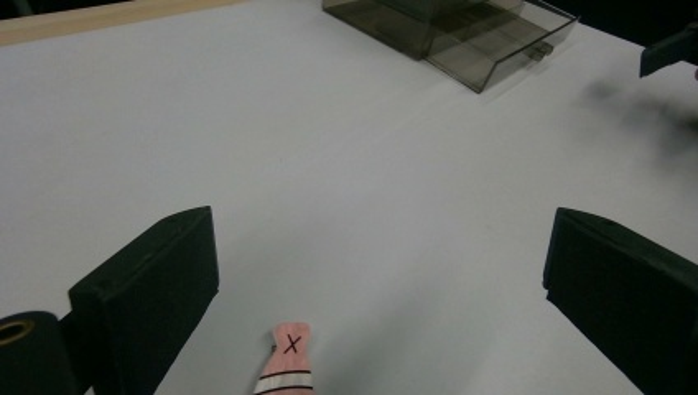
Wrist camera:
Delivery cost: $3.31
**The point at pixel (x=288, y=356): more than 300 millimetres from the lens or not? Return JSON.**
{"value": false}

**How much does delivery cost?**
Delivery costs $3.31.

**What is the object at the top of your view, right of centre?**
It is a see-through, smoky-grey plastic container that looks like it has a pulled-out drawer.

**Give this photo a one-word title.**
Tabletop

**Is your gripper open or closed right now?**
It's open.

